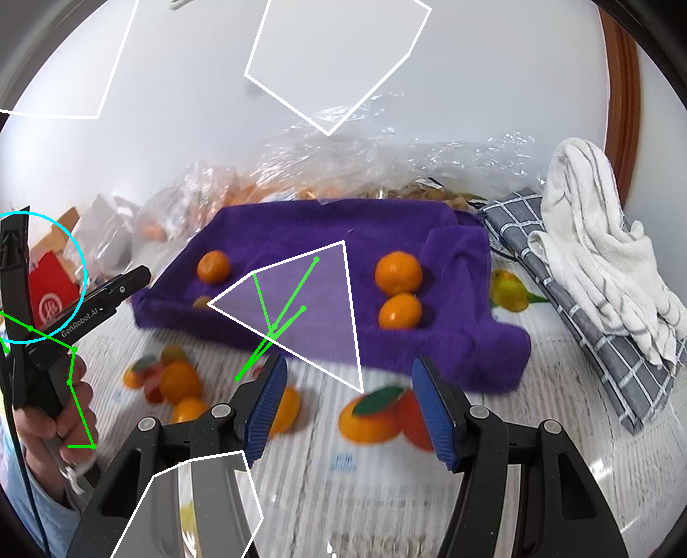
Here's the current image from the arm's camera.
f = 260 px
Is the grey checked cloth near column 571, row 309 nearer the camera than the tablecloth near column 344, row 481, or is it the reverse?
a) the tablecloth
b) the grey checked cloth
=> a) the tablecloth
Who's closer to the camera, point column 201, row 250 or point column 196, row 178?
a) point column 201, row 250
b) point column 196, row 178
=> a) point column 201, row 250
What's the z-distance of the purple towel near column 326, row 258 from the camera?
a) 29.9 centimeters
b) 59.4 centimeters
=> a) 29.9 centimeters
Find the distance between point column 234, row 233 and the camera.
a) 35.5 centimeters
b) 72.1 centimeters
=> a) 35.5 centimeters
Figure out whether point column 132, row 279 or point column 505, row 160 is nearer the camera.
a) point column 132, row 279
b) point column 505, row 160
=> a) point column 132, row 279
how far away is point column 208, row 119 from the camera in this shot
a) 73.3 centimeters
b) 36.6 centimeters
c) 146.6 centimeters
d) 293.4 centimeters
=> b) 36.6 centimeters
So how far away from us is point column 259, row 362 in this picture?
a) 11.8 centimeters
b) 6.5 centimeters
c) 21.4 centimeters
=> c) 21.4 centimeters
